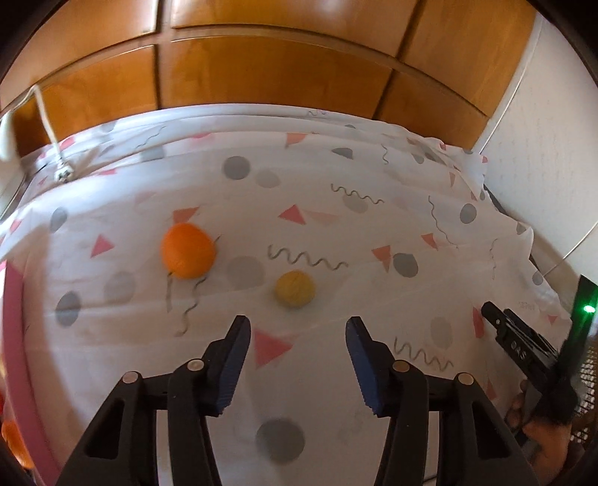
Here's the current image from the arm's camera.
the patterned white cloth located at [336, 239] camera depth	20.7 cm
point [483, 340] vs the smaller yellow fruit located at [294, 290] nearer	the smaller yellow fruit located at [294, 290]
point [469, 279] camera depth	21.7 cm
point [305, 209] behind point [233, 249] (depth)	4.3 cm
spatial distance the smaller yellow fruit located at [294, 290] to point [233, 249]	6.4 cm
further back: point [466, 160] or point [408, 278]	point [466, 160]
